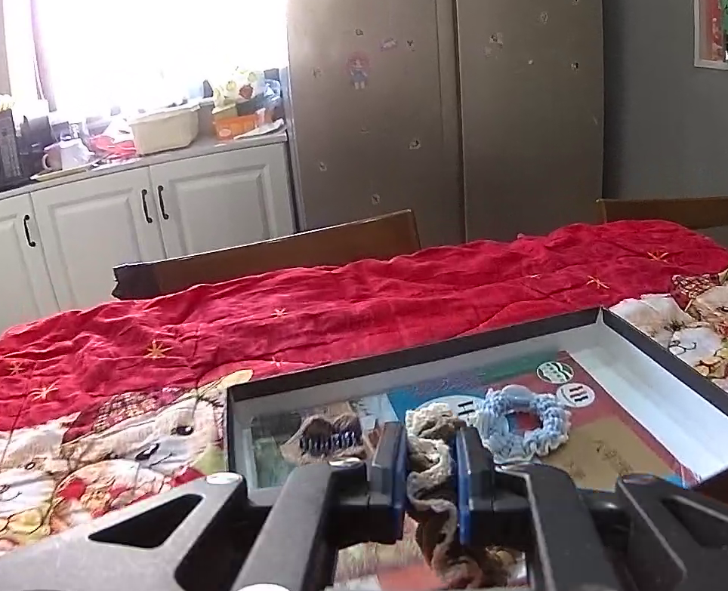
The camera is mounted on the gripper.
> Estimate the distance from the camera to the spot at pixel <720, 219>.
The depth is 0.862 meters.
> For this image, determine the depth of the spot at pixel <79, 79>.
Close to 1.961 meters.
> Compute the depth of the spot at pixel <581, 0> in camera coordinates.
It's 1.373 meters away.
